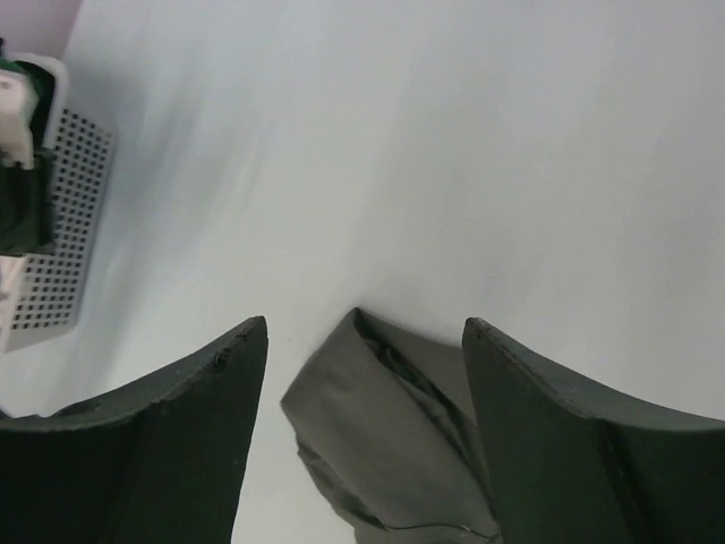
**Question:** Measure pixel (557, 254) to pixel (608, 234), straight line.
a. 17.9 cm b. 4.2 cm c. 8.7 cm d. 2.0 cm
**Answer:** b. 4.2 cm

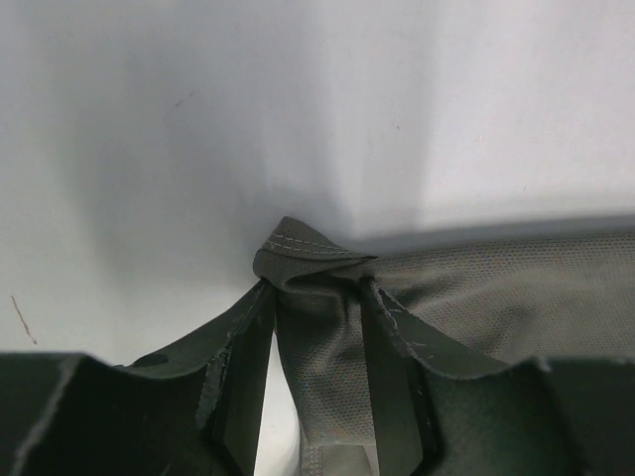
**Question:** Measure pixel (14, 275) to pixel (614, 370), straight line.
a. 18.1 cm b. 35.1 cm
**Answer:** a. 18.1 cm

